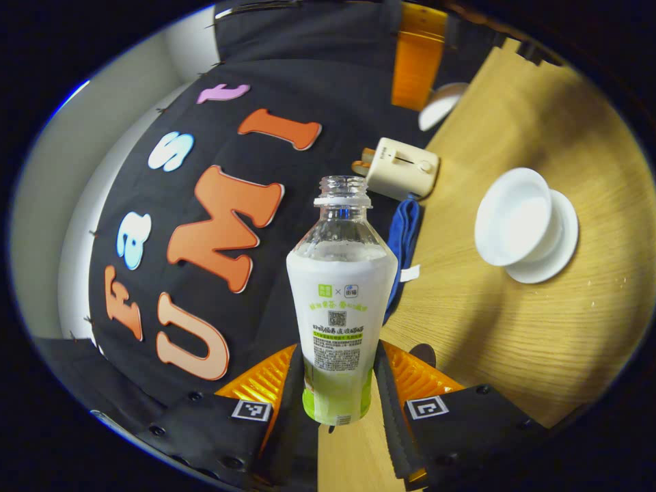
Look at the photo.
Input: What distance is the spot at pixel <216, 158> from the camera at in centimetres? No need to be exact. Digits only.
Output: 54
Input: Judging from the image, how far is the spot at pixel <318, 259> from the spot at pixel <391, 216> in centimetres? No need to be exact. Digits only.
Output: 49
Input: Find the distance between the spot at pixel <208, 257> and the camera. Report lengths in centimetres. No need to be exact. Digits only.
Output: 47
Input: How far into the scene is the spot at pixel <391, 216>, counting from the camera in centimetres? No need to be exact. Digits only.
Output: 54
Input: Which is closer to the camera if you compare the spot at pixel <267, 186> and the spot at pixel <270, 343>?
Output: spot at pixel <270, 343>
Input: How far does the spot at pixel <318, 259> lie from the point of view of this shot in centimetres? No need to be exact. Digits only.
Output: 9
Input: What's the range from the camera to the spot at pixel <412, 242> in centimetres? No need to be exact. Digits only.
Output: 39
Input: Between the spot at pixel <267, 186> and the spot at pixel <270, 343>, what's the distance in centimetres? No need to be exact. Digits only.
Output: 44
